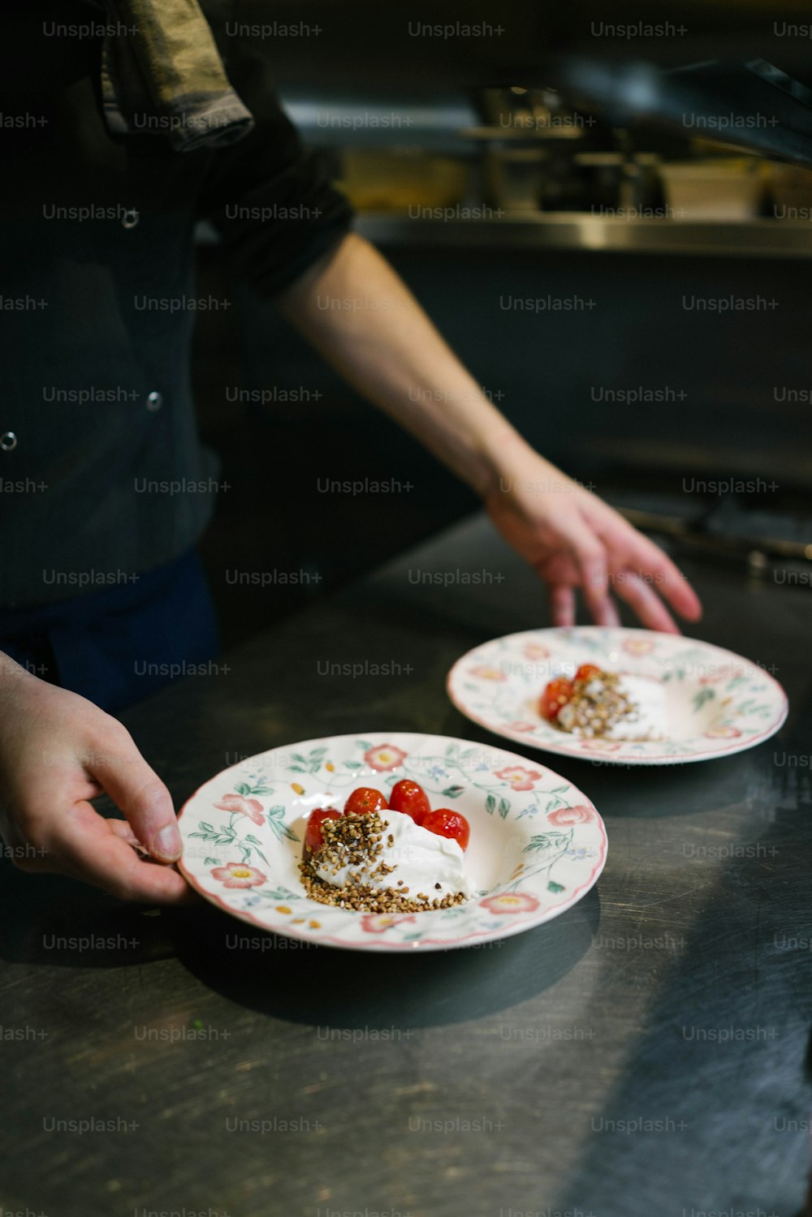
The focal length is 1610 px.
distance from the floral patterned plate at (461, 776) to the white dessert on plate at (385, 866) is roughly 111 mm
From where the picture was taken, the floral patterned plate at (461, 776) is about 991 mm away.
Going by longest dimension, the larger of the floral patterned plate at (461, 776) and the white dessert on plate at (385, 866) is the floral patterned plate.
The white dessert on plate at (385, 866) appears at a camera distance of 899 mm.
